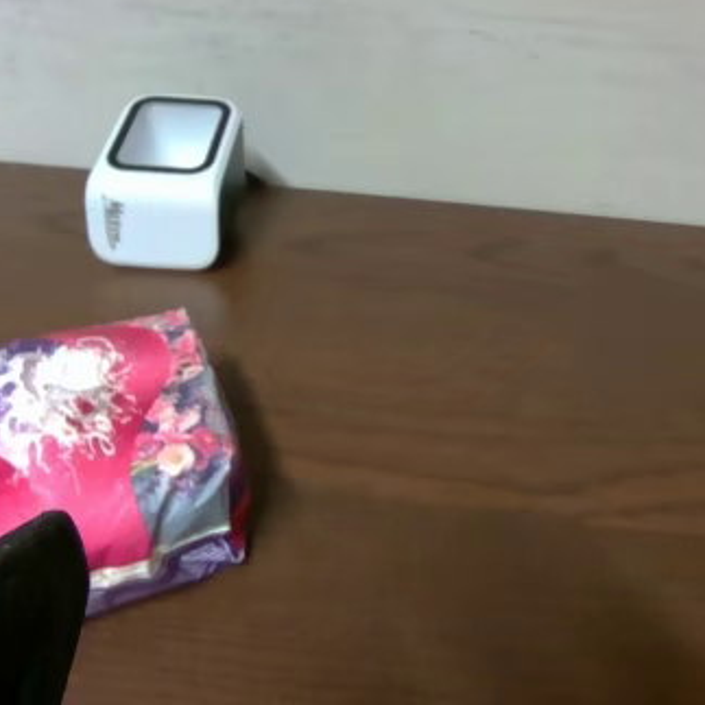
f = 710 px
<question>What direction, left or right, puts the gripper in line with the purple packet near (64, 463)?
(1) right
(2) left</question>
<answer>(2)</answer>
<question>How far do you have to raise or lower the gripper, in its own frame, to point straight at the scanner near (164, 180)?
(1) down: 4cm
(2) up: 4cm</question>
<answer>(1)</answer>
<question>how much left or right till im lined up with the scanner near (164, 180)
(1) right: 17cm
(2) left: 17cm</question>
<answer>(2)</answer>
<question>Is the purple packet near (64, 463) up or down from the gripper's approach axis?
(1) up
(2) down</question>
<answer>(2)</answer>
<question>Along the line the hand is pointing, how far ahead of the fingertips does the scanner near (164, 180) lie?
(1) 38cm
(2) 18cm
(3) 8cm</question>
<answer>(1)</answer>
